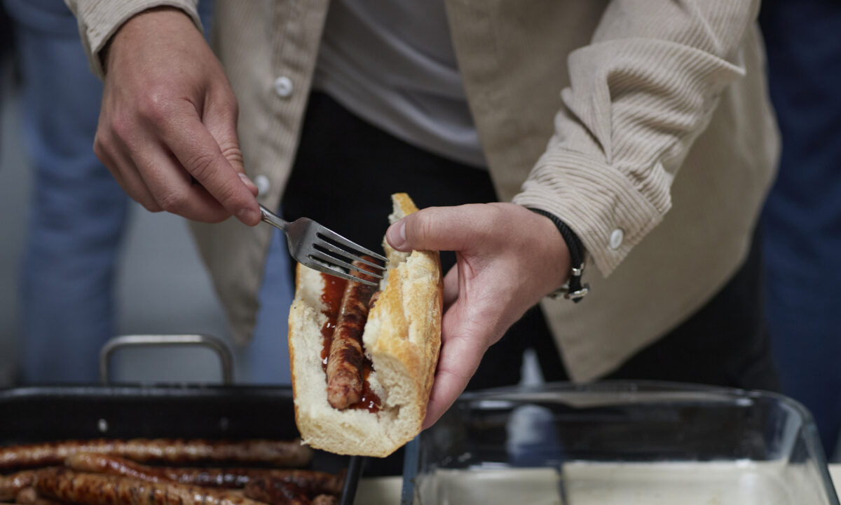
the crusty bun camera depth: 64cm.
the grilled sausage near (203, 473) camera distance: 84cm.
point (341, 400) distance to camera: 64cm.
camera-to-black trousers distance: 94cm.
larger camera distance the black bracelet or point (167, 400): Point (167, 400).
point (137, 137) distance to camera: 71cm.
